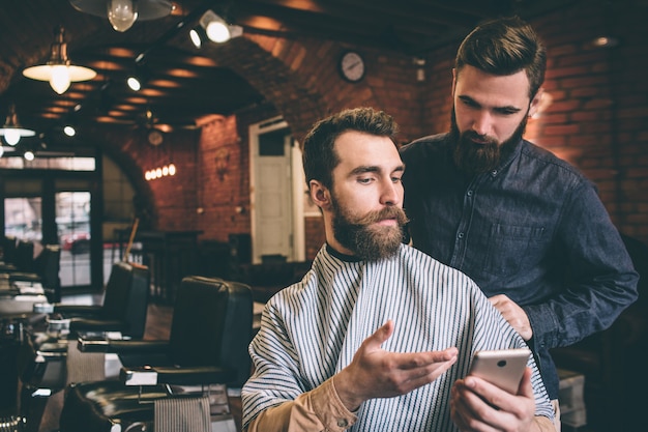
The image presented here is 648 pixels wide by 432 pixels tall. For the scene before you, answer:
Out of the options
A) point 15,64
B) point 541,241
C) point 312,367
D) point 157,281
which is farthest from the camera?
point 157,281

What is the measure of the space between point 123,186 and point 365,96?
7168 mm

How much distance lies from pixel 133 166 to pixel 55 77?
7557mm

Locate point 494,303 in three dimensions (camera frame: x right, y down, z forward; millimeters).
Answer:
(405, 207, 1303)

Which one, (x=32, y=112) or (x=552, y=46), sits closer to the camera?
(x=552, y=46)

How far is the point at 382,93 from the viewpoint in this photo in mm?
5312

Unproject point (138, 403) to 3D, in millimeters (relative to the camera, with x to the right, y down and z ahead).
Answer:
(-685, 691, 2018)

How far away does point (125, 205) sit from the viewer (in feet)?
35.8

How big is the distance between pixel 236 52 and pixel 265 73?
0.37 meters

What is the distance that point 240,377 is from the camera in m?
2.16

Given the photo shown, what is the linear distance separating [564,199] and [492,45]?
1.45ft

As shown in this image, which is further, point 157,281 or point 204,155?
point 204,155

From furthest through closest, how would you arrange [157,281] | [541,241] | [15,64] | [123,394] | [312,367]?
1. [157,281]
2. [15,64]
3. [123,394]
4. [541,241]
5. [312,367]

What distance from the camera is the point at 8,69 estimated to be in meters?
4.12

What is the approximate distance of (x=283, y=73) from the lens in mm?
5199

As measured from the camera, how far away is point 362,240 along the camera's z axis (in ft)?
4.32

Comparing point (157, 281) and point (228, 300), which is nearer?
point (228, 300)

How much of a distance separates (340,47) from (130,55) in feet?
8.04

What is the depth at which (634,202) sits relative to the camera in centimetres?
385

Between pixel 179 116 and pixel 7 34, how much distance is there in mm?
5721

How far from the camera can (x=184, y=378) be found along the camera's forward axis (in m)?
2.01

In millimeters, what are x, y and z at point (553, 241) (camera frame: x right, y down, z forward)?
(619, 70, 1478)

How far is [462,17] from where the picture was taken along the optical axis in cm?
459
